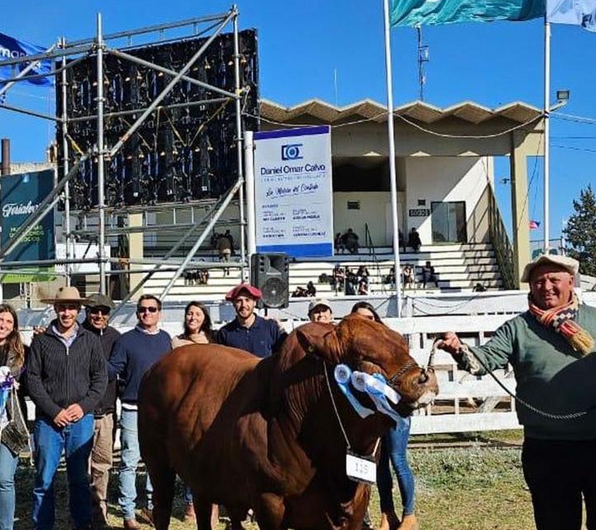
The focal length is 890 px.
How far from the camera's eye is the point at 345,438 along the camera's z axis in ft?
15.4

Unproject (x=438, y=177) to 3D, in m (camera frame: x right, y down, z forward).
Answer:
(5.60, -3.45, 35.46)

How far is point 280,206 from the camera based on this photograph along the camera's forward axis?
14400 mm

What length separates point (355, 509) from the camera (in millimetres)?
4999

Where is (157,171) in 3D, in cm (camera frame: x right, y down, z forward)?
(-259, -172, 1641)

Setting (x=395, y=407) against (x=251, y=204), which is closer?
(x=395, y=407)

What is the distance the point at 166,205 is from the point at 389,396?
12358 mm

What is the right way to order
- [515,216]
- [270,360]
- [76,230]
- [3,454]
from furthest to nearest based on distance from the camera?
[515,216] → [76,230] → [3,454] → [270,360]

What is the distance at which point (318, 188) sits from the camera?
1415 cm

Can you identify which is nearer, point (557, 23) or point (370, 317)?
point (370, 317)

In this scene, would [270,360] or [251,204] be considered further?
[251,204]

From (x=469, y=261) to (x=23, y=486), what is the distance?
26272 mm

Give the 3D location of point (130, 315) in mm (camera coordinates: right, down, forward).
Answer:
(-2587, 790, 13736)

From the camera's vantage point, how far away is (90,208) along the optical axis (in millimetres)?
16527

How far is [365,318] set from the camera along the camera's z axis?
485cm

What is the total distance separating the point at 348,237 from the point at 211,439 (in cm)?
2860

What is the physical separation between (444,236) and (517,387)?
31.0 meters

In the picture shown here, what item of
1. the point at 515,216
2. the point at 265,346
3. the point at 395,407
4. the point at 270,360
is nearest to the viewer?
the point at 395,407

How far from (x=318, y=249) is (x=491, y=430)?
16.1 feet

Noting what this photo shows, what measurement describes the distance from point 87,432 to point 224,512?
64.5 inches

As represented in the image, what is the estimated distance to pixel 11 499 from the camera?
251 inches

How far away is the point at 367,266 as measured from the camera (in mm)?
30799

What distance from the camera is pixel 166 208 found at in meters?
16.3
